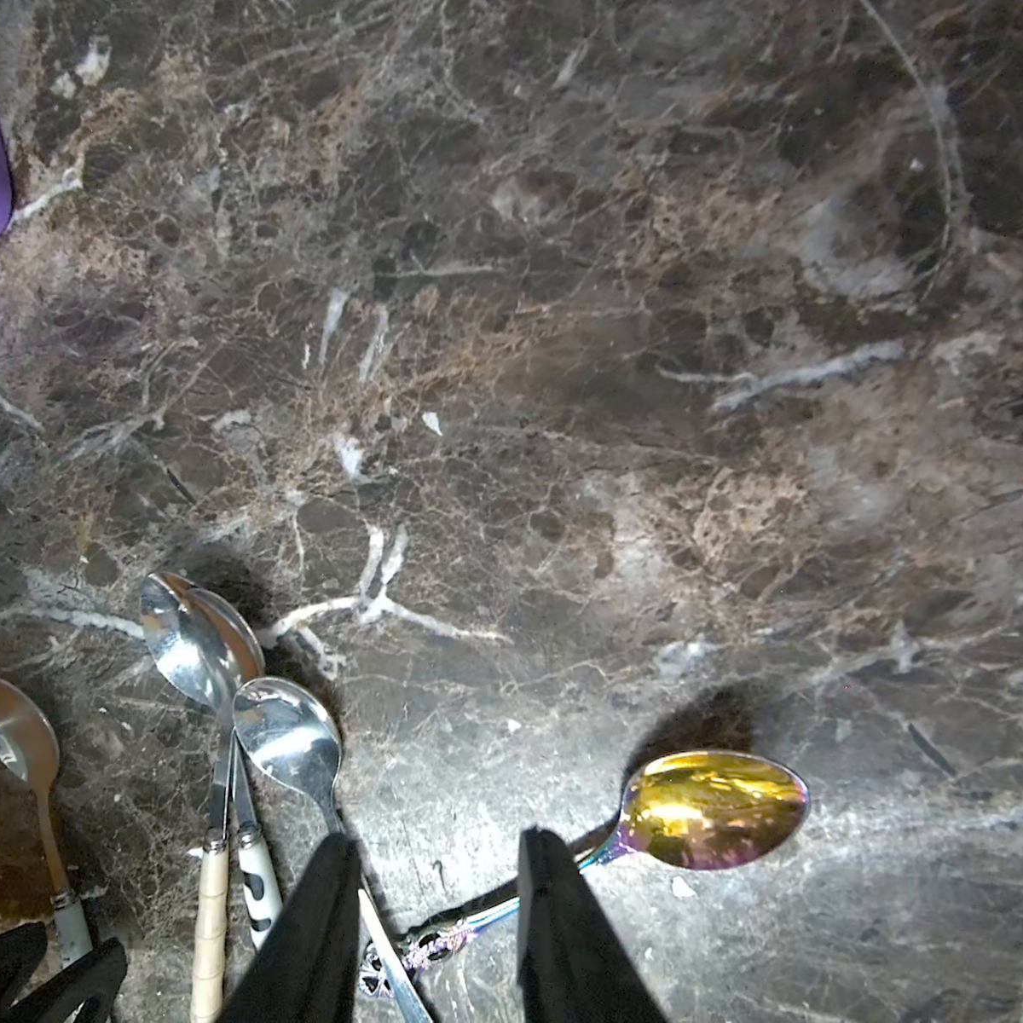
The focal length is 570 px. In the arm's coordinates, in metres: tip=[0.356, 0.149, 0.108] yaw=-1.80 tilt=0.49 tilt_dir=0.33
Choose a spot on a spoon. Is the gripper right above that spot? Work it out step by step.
Spoon: pixel (17, 733)
Going straight down, the gripper lands at: (514, 676)
Error right in the picture ≈ -0.204 m
Error up in the picture ≈ -0.038 m
Picture right, in the arm's axes = (cos(yaw), sin(yaw)) = (cos(-1.80), sin(-1.80)) = (-0.227, -0.974)
Picture up, in the arm's axes = (-sin(yaw), cos(yaw)) = (0.974, -0.227)
Move = error right × picture right + error up × picture up = -0.204 × (-0.227, -0.974) + (-0.038) × (0.974, -0.227) = (0.009, 0.207) m
Target = tip + move = (0.356, 0.149) + (0.009, 0.207) = (0.365, 0.356) m
Distance to move = √(0.009² + 0.207²) = 0.207 m
Lined up (within 0.02 m)? 0.207 ≥ 0.02, so no
